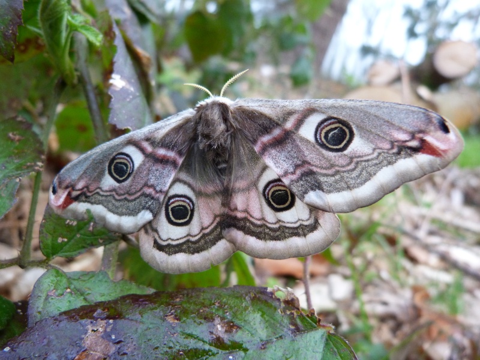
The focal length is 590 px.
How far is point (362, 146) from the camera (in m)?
0.10
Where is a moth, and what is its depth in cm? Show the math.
Location: (250, 175)
Opposite edges: (55, 208), (460, 139)
Span in the image = √((460 − 55)² + (208 − 139)²) = 411 px
True span ≈ 7.0 cm
Depth = focal length × true span ÷ span in the image = 590 × 7.0 ÷ 411 = 10.0 cm
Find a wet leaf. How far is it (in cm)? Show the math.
Location: (74, 291)
Opposite edges: (29, 301), (152, 289)
Span in the image = √((152 − 29)² + (301 − 289)²) = 124 px
True span ≈ 1.9 cm
Depth = focal length × true span ÷ span in the image = 590 × 1.9 ÷ 124 = 9.0 cm
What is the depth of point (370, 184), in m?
0.09
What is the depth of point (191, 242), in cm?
10.1
